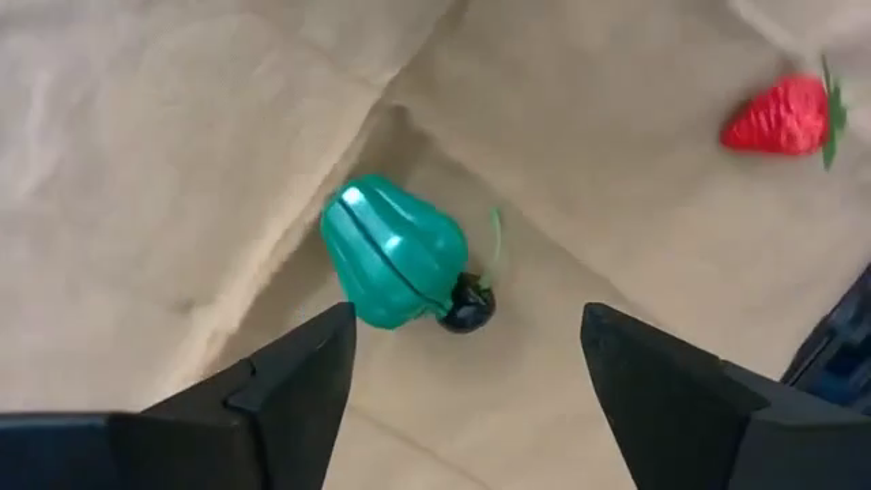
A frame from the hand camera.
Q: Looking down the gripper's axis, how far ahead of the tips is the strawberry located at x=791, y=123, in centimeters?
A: 7.7 cm.
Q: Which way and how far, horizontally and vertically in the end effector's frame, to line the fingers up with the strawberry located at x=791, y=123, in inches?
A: 4.9 in right, 1.7 in up.
